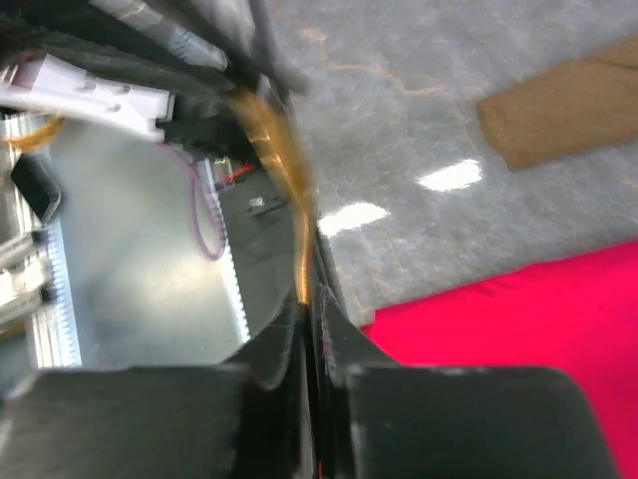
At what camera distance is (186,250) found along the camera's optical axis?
55.9 cm

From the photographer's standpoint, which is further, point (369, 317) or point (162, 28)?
point (369, 317)

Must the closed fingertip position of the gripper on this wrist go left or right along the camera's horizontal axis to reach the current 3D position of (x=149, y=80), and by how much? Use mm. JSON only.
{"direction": "left", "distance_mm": 58}

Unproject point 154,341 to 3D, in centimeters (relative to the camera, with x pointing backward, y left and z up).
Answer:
(-58.1, 24.5, -15.2)

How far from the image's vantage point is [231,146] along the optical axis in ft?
1.45

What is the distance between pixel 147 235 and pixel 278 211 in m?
0.24

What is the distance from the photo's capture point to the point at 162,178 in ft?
1.92

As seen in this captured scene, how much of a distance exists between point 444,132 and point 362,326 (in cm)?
22.8

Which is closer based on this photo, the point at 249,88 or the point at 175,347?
the point at 249,88

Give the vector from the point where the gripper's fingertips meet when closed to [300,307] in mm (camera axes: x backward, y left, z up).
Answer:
(29, 3, 0)

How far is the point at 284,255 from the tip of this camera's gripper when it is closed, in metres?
0.34

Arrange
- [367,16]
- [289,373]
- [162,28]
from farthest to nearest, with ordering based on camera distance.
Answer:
[367,16] → [162,28] → [289,373]

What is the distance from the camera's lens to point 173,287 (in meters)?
0.57

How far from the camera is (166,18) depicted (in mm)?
105

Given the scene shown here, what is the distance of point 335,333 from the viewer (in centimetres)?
9.7

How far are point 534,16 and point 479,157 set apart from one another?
0.14 m

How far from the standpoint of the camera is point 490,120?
1.186 feet

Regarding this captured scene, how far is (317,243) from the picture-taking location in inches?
18.47

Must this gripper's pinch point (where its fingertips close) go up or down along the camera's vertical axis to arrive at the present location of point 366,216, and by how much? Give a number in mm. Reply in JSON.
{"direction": "up", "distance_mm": 48}

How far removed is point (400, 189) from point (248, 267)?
21.8cm

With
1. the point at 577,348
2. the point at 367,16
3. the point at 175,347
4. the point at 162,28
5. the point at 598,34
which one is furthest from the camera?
the point at 175,347

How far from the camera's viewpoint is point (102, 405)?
0.03m

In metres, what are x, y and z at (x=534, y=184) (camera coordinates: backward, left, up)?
(-0.370, -0.208, 0.054)

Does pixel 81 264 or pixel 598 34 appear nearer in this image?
pixel 598 34

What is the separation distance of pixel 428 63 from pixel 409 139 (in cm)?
8.3

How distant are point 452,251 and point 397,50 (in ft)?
0.76

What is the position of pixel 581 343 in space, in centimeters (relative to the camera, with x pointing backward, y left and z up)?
(-32.3, -22.2, -8.6)
